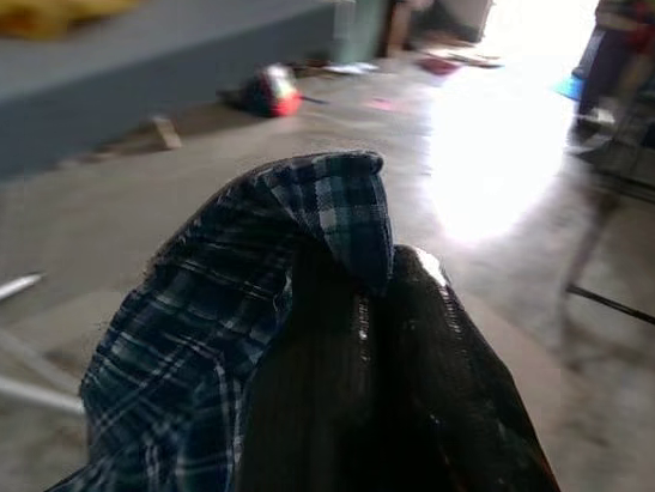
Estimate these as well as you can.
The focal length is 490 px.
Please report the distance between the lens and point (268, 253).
0.105 meters.
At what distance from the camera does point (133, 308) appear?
0.132 meters.
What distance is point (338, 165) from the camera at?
0.074 meters.
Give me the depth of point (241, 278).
0.114 meters.
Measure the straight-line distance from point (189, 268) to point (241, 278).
0.015 meters.
